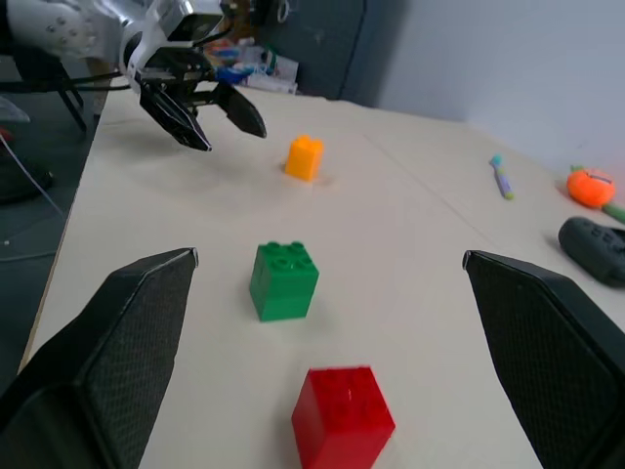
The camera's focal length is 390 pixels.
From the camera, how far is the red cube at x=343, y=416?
approximately 153 mm
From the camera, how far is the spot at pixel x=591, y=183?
approximately 624 mm
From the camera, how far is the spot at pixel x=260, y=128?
approximately 361 mm
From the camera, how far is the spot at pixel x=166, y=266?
approximately 81 mm
